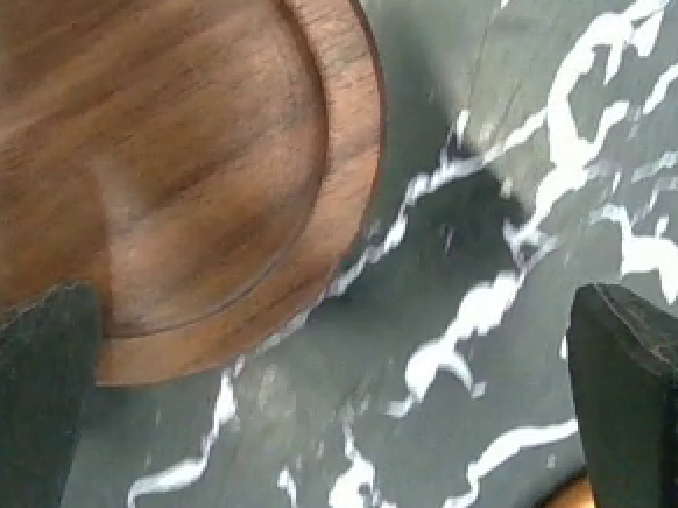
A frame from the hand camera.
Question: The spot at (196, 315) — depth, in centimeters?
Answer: 15.7

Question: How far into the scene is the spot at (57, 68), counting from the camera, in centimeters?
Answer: 14.1

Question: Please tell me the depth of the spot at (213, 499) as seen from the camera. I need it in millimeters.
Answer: 179

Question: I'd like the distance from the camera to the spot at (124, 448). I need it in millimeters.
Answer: 173

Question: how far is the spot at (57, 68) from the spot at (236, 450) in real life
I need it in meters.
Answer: 0.078

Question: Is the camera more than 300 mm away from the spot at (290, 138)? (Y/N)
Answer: N

